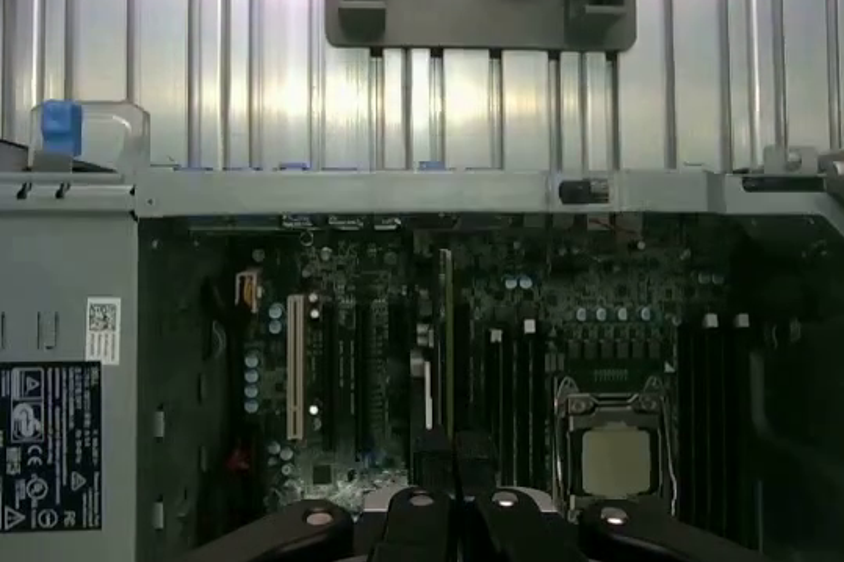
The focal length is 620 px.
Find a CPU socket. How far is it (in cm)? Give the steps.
Location: (616, 461)
Edge pixels: (555, 448), (672, 444)
Size in the image = √((672 − 555)² + (448 − 444)²) = 117 px
Physical size ≈ 7.5 cm
Distance = focal length × physical size / size in the image = 620 × 7.5 / 117 = 39.7 cm
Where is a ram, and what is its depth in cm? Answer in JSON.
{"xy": [445, 337], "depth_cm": 38.7}
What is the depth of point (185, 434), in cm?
29.7
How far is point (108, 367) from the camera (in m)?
0.235
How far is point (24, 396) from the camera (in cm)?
23.3
